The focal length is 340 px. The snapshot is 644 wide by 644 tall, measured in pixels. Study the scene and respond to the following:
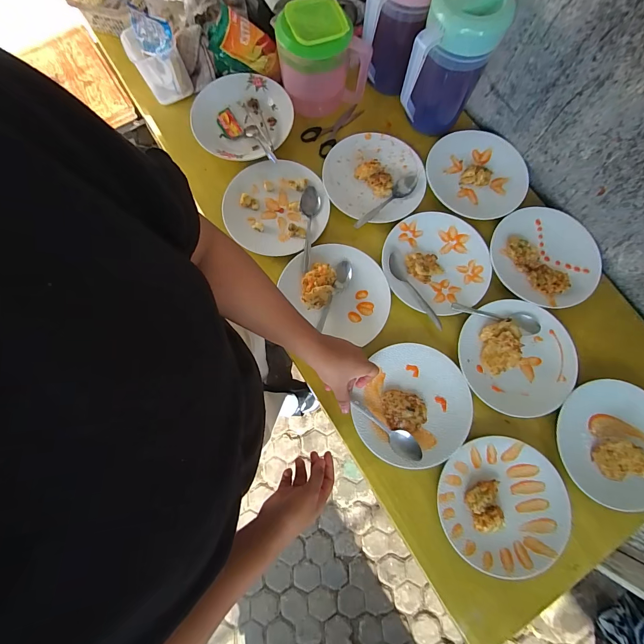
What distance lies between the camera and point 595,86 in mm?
526

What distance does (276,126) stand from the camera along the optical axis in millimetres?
704

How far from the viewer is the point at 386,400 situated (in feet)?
1.933

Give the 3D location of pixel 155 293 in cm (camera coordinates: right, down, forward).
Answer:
(-14.4, -2.5, 29.1)

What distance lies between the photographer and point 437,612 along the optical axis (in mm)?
1272

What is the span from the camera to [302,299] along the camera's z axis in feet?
1.978

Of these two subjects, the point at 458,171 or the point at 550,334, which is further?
the point at 458,171

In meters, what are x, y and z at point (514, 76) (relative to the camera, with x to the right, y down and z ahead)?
(0.354, -0.451, 0.623)

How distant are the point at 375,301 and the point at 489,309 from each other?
20.9 centimetres

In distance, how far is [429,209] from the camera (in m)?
0.662

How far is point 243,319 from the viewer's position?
44.9 centimetres

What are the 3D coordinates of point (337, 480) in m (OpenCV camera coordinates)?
(0.062, 0.628, 1.340)

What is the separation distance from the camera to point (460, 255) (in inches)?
25.85

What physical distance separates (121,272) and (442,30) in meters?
0.591

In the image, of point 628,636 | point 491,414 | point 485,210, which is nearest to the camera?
point 491,414

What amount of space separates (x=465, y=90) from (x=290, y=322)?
0.584 meters

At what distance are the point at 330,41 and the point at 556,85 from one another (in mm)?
390

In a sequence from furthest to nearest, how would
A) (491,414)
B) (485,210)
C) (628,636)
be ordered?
(628,636) → (485,210) → (491,414)

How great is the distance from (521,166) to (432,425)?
0.552 metres

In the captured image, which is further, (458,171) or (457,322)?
(458,171)

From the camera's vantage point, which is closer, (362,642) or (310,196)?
(310,196)

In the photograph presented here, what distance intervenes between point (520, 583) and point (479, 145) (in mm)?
813

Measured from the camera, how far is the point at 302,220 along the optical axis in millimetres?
658
